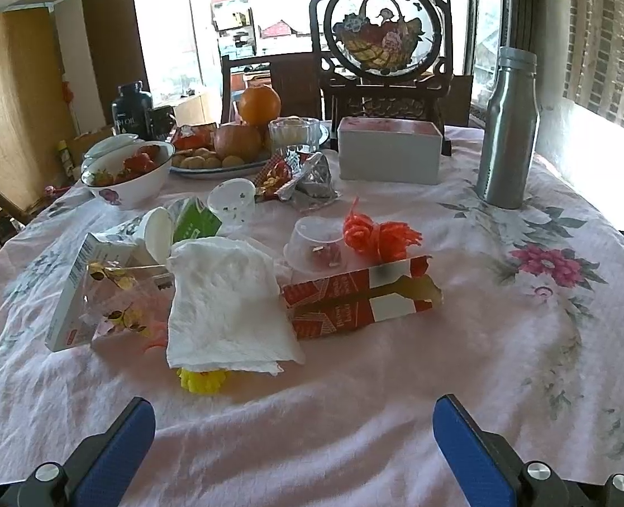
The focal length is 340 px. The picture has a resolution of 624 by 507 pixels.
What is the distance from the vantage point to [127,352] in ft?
0.762

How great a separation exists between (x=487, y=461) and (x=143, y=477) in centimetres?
17.9

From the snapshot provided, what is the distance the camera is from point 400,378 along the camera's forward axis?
20.4 centimetres

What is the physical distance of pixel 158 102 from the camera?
2.174 metres

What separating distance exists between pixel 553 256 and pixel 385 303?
0.222 metres

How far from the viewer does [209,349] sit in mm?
177

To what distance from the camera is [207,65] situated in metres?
3.199

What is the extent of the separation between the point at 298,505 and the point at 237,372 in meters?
0.100

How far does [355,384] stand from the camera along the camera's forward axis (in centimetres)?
20.2

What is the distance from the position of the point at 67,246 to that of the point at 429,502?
1.616 feet

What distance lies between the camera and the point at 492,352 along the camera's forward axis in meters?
0.214

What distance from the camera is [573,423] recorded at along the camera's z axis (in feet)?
0.509

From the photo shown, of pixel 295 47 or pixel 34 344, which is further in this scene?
pixel 295 47

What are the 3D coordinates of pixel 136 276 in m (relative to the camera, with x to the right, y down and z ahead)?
(-0.109, 0.012, 0.193)

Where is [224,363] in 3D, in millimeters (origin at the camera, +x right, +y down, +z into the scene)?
(-47, 58, 173)

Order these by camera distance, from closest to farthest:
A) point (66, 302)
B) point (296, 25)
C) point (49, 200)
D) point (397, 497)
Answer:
point (397, 497), point (66, 302), point (49, 200), point (296, 25)

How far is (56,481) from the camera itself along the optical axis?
48 millimetres

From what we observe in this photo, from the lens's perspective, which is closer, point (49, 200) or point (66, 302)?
point (66, 302)

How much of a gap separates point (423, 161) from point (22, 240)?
0.611 m

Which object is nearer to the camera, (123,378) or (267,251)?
(123,378)

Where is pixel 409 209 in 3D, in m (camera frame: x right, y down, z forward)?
(0.113, -0.053, 0.389)

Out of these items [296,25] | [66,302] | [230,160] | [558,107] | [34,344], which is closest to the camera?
[66,302]

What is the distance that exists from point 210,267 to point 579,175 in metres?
1.617
